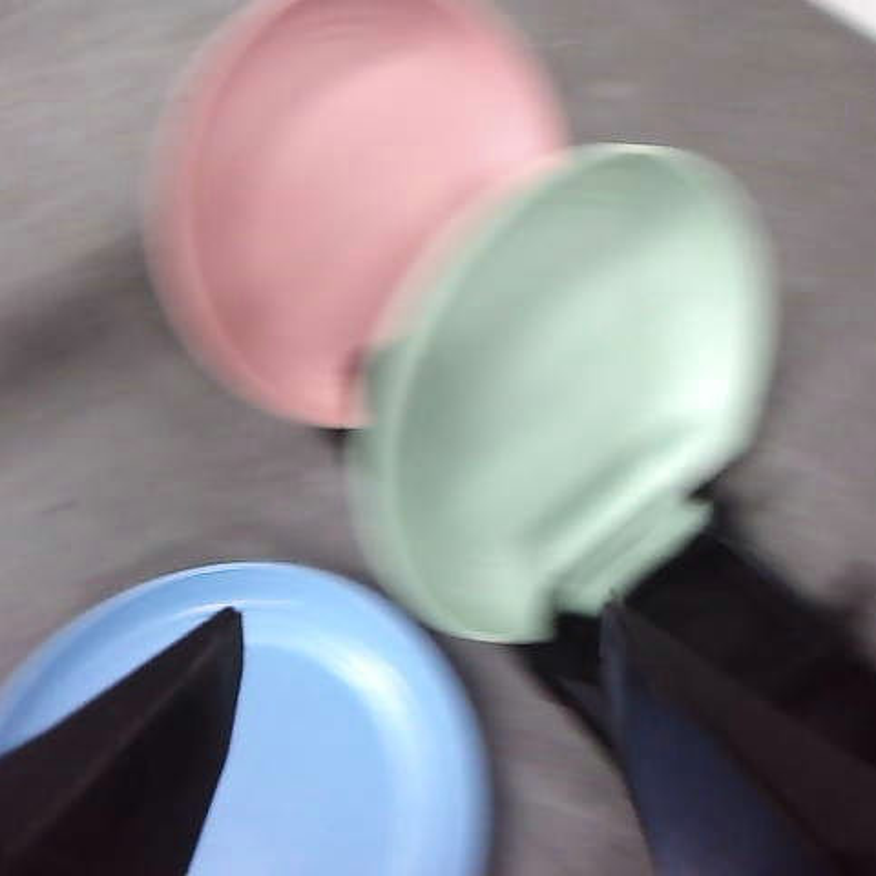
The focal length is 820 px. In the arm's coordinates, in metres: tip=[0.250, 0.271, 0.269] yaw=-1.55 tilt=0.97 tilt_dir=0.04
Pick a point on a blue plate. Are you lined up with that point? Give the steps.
Blue plate: at (356, 771)
Where the gripper would land, going straight down: (428, 862)
Error right in the picture ≈ -0.030 m
Error up in the picture ≈ 0.034 m
Picture right, in the arm's axes = (cos(yaw), sin(yaw)) = (cos(-1.55), sin(-1.55)) = (0.021, -1.000)
Picture up, in the arm's axes = (-sin(yaw), cos(yaw)) = (1.000, 0.021)
Move = error right × picture right + error up × picture up = -0.030 × (0.021, -1.000) + 0.034 × (1.000, 0.021) = (0.033, 0.031) m
Goal = tip + move = (0.250, 0.271) + (0.033, 0.031) = (0.283, 0.302) m
Distance to move = √(0.033² + 0.031²) = 0.045 m
Lined up (within 0.02 m)? 0.045 ≥ 0.02, so no
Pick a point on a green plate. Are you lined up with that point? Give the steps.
Green plate: at (575, 375)
Where the gripper would land, going straight down: (428, 862)
Error right in the picture ≈ 0.062 m
Error up in the picture ≈ 0.176 m
Picture right, in the arm's axes = (cos(yaw), sin(yaw)) = (cos(-1.55), sin(-1.55)) = (0.021, -1.000)
Picture up, in the arm's axes = (-sin(yaw), cos(yaw)) = (1.000, 0.021)
Move = error right × picture right + error up × picture up = 0.062 × (0.021, -1.000) + 0.176 × (1.000, 0.021) = (0.177, -0.058) m
Goal = tip + move = (0.250, 0.271) + (0.177, -0.058) = (0.427, 0.213) m
Distance to move = √(0.177² + (-0.058)²) = 0.186 m
Lined up (within 0.02 m)? 0.186 ≥ 0.02, so no
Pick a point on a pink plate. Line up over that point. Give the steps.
Pink plate: at (336, 126)
Where the gripper would land, going straight down: (428, 862)
Error right in the picture ≈ -0.044 m
Error up in the picture ≈ 0.290 m
Picture right, in the arm's axes = (cos(yaw), sin(yaw)) = (cos(-1.55), sin(-1.55)) = (0.021, -1.000)
Picture up, in the arm's axes = (-sin(yaw), cos(yaw)) = (1.000, 0.021)
Move = error right × picture right + error up × picture up = -0.044 × (0.021, -1.000) + 0.290 × (1.000, 0.021) = (0.289, 0.050) m
Goal = tip + move = (0.250, 0.271) + (0.289, 0.050) = (0.539, 0.321) m
Distance to move = √(0.289² + 0.050²) = 0.293 m
Lined up already (within 0.02 m)? 0.293 ≥ 0.02, so no
